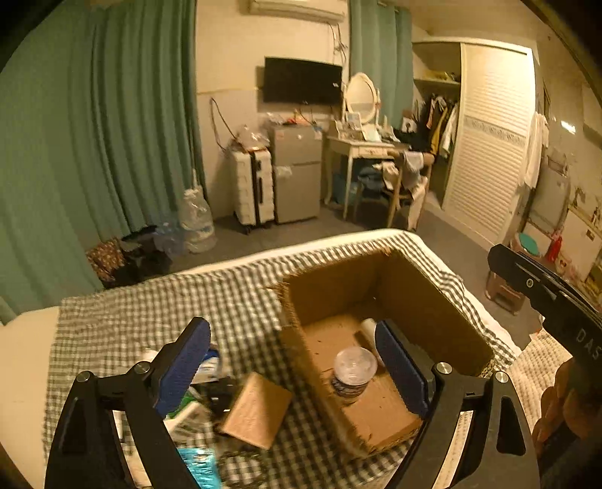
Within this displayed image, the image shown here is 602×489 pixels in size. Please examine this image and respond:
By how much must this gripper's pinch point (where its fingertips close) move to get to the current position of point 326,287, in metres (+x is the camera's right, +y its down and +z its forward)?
(0.058, 0.015, 0.250)

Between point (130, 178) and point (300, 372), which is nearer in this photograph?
point (300, 372)

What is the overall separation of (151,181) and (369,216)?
1992mm

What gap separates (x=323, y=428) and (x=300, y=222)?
1767 millimetres

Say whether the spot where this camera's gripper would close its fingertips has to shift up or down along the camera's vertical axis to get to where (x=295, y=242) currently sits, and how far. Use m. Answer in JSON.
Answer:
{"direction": "up", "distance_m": 0.149}

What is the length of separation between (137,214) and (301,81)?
1.890 m

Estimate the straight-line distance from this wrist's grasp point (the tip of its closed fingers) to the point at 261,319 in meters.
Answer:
0.327

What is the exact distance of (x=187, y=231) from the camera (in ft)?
4.944

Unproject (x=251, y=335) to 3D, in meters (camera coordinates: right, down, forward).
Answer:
(-0.075, 0.146, 0.412)

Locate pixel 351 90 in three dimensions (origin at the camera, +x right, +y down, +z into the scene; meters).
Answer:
(0.562, -1.562, 1.702)

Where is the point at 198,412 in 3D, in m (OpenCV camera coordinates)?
(-0.148, 0.247, 0.287)

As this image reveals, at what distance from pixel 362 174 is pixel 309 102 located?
81.8 cm

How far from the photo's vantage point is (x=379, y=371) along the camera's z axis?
0.343 m

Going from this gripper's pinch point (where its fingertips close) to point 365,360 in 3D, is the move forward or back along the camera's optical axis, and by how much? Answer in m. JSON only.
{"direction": "forward", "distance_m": 0.154}

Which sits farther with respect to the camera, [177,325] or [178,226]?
[178,226]

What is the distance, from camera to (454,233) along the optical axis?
1.850 m

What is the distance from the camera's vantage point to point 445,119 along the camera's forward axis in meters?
1.729

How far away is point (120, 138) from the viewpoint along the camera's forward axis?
53.60 inches

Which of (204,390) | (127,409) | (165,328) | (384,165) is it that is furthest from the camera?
(384,165)

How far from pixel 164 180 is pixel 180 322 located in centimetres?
180.0

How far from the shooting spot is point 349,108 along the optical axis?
1.794 meters

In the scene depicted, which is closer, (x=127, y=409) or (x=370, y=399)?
(x=127, y=409)

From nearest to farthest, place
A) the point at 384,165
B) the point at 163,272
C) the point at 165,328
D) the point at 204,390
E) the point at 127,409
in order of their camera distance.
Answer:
the point at 127,409, the point at 204,390, the point at 165,328, the point at 163,272, the point at 384,165

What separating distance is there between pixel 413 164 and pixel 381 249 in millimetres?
1298

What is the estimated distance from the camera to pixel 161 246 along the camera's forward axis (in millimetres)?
1505

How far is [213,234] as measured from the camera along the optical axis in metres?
1.643

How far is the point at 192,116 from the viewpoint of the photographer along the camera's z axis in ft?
4.899
